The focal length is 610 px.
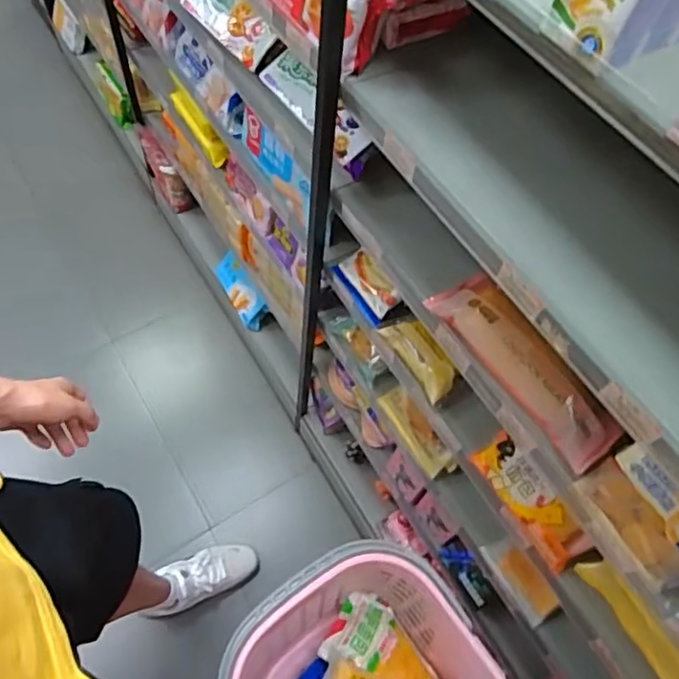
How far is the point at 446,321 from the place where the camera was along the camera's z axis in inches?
28.75

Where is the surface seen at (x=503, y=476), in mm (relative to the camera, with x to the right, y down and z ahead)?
(216, 179, 824)

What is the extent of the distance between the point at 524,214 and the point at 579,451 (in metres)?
0.27

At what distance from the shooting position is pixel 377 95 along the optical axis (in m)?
0.71

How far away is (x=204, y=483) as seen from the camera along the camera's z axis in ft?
7.70

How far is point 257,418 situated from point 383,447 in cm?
122.7

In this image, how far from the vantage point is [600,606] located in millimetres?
762

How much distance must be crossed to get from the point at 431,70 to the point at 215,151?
0.68 metres

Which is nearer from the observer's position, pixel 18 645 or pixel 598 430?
pixel 18 645

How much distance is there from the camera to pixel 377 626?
92.9 cm

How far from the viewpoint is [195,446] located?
8.037 feet

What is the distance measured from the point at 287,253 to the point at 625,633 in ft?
2.67

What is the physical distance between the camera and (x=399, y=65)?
72.6cm

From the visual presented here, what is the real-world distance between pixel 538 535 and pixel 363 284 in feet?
1.41

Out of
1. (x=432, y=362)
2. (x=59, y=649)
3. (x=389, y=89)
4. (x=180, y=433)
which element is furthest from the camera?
(x=180, y=433)

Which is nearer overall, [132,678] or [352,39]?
[352,39]

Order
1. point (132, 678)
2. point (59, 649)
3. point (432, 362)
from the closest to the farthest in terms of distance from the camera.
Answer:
1. point (59, 649)
2. point (432, 362)
3. point (132, 678)

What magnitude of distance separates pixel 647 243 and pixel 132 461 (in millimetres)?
2192

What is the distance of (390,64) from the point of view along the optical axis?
0.72 metres

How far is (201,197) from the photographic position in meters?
1.56

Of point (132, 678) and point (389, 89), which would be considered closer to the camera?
point (389, 89)

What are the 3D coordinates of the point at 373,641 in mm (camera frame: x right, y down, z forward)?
(48, 435, 911)

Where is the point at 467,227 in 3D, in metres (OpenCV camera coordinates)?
(0.129, -0.115, 0.616)
